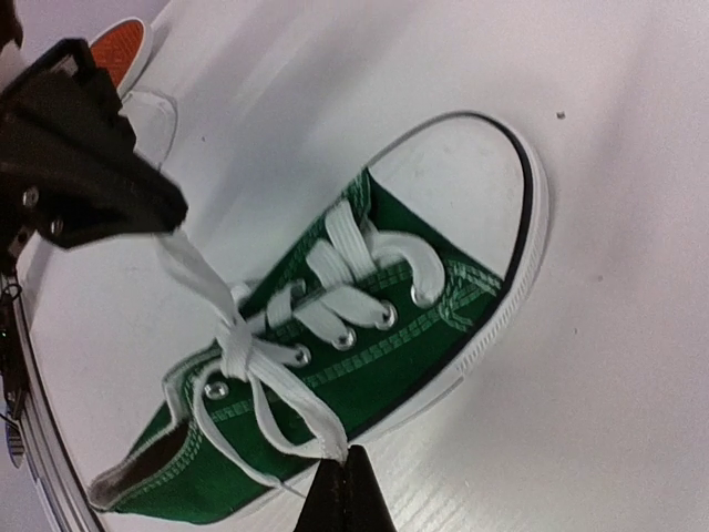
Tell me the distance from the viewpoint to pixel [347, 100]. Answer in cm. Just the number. 22.0
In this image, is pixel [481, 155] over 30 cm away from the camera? no
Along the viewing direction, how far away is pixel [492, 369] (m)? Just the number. 0.149
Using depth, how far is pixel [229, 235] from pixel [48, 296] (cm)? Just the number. 31.9
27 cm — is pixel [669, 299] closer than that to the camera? yes
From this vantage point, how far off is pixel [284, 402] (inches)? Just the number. 5.1
